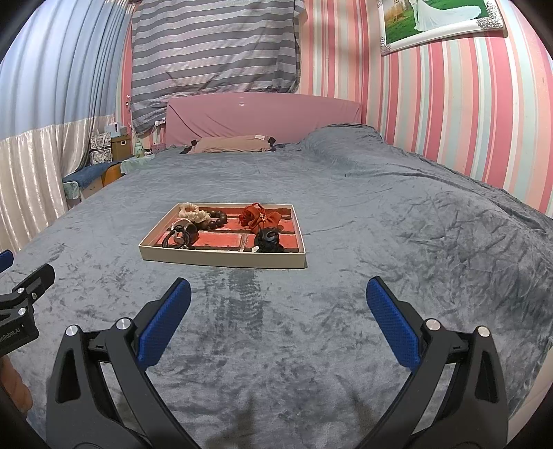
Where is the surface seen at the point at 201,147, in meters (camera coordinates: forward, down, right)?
(1.673, -0.617, -0.641)

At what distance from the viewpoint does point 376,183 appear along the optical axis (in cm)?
74.8

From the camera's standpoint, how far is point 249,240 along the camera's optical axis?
1.549ft

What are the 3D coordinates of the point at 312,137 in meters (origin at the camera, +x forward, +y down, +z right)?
(1.715, -0.706, 0.308)

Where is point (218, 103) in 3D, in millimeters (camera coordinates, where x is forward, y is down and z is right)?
(1810, -1140, -568)

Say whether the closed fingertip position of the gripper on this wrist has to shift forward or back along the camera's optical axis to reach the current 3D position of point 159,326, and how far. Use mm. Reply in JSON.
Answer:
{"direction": "back", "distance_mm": 56}

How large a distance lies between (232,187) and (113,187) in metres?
0.625

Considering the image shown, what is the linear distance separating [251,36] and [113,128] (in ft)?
5.650

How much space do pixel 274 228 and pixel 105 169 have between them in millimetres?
2052

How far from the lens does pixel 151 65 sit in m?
1.480

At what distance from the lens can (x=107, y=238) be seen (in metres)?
0.431

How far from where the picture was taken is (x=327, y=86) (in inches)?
74.66

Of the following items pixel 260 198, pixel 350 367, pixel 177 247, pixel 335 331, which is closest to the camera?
pixel 350 367

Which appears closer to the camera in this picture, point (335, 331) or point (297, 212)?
point (335, 331)

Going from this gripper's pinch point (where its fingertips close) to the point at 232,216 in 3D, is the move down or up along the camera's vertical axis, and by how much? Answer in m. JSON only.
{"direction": "up", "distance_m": 0.046}

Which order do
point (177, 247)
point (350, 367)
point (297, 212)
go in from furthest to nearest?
point (297, 212) → point (177, 247) → point (350, 367)

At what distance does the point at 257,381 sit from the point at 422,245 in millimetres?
440

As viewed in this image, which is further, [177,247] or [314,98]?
[314,98]

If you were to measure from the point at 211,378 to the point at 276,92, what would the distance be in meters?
2.191

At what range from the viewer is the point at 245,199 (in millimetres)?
709

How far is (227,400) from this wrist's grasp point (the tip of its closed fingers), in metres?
0.174

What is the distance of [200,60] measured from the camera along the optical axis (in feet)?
5.129

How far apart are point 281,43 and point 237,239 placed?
6.749 feet

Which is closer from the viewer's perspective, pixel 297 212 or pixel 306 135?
pixel 297 212

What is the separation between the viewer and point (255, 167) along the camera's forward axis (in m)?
1.114

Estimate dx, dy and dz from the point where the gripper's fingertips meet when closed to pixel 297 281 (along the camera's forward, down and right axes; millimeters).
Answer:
(232, 70, 35)

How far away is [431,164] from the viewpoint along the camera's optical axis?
973mm
